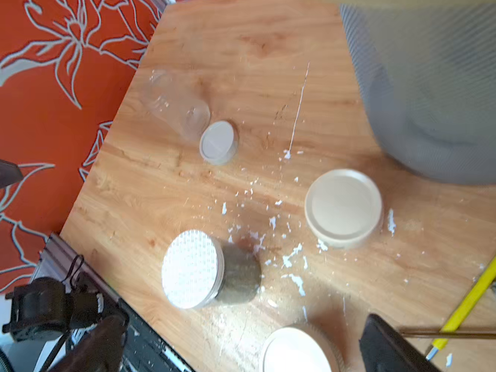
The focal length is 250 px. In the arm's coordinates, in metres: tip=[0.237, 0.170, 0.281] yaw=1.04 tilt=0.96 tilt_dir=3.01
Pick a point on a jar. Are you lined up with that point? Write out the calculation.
Jar: pixel (209, 271)
Going straight down, the gripper lands at: (349, 308)
Error right in the image: about -0.127 m
Error up in the image: about 0.035 m
Image right, in the arm's axes = (cos(yaw), sin(yaw)) = (cos(1.04), sin(1.04)) = (0.506, 0.862)
Image up, in the arm's axes = (-sin(yaw), cos(yaw)) = (-0.862, 0.506)
Move = error right * image right + error up * image up = -0.127 * (0.506, 0.862) + 0.035 * (-0.862, 0.506) = (-0.094, -0.092) m
Goal = tip + move = (0.237, 0.170) + (-0.094, -0.092) = (0.143, 0.078) m
Distance to move = sqrt((-0.094)^2 + (-0.092)^2) = 0.132 m
Lined up (within 0.02 m)? 0.132 >= 0.02, so no
